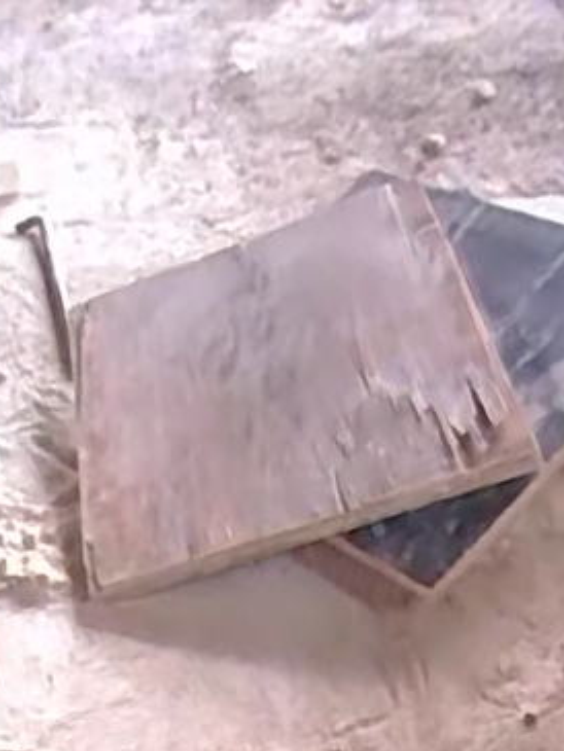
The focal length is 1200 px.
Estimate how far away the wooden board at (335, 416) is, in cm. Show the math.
Edge pixels: (80, 538), (521, 401)
Actual size ≈ 27.7 cm
Apparent size = √((521 - 80)² + (538 - 401)²) = 462 px
Depth = focal length · actual size / apparent size = 1200 · 27.7 / 462 = 71.9 cm
